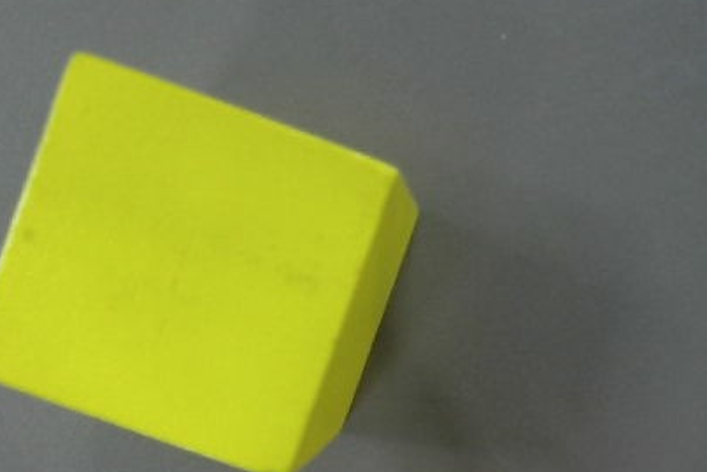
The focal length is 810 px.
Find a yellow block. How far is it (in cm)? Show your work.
Pixel: (197, 267)
Endpoints: (139, 430), (251, 114)
Apparent size = sqrt((251 - 139)^2 + (430 - 114)^2) = 335 px
Actual size: about 4.9 cm
Depth = focal length * actual size / apparent size = 810 * 4.9 / 335 = 11.8 cm
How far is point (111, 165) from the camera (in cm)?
12.0
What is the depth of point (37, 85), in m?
0.17
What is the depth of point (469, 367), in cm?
16.9
